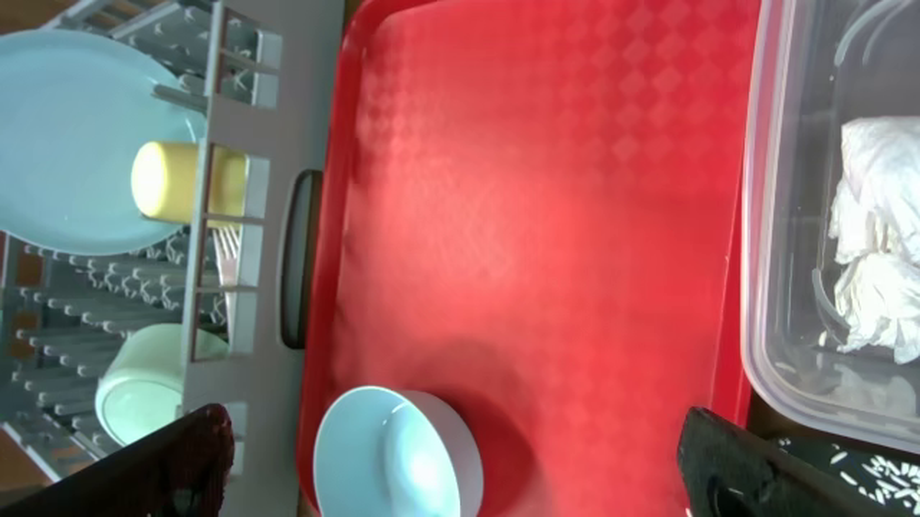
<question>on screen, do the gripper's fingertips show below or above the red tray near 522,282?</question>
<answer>In the image, the gripper's fingertips are below the red tray near 522,282.</answer>
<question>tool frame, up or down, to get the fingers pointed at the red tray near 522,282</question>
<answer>To aim directly at the red tray near 522,282, the end effector must shift, in its own frame, down.</answer>
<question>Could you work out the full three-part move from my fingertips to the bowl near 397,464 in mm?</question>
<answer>It needs 42 mm left, 199 mm down and 166 mm forward.</answer>
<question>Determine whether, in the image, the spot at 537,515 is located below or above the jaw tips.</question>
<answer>The spot at 537,515 appears below the jaw tips in the image.</answer>
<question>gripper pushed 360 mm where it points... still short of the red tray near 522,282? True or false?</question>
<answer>false</answer>
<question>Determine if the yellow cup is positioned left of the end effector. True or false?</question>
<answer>true</answer>
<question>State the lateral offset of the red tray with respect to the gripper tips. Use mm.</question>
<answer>It comes to 39 mm right.</answer>
